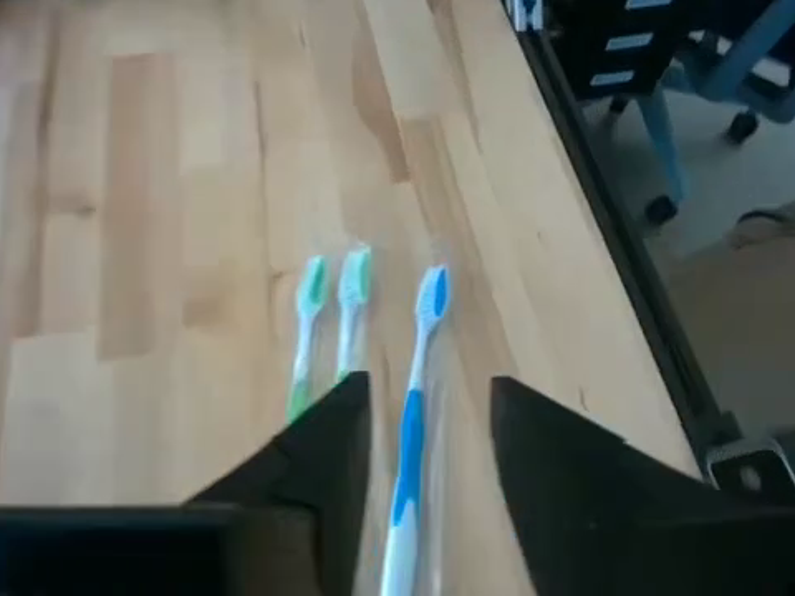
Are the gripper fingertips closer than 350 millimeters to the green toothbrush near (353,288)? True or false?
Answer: True
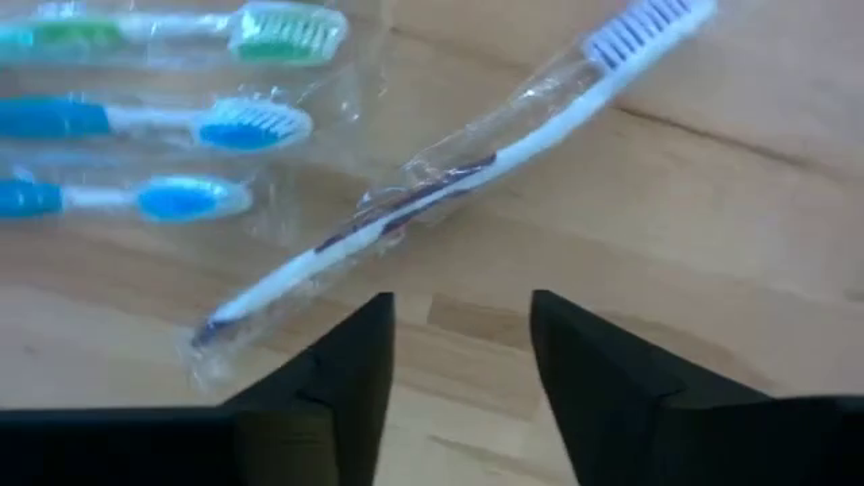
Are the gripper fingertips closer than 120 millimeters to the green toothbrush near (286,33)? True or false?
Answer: True
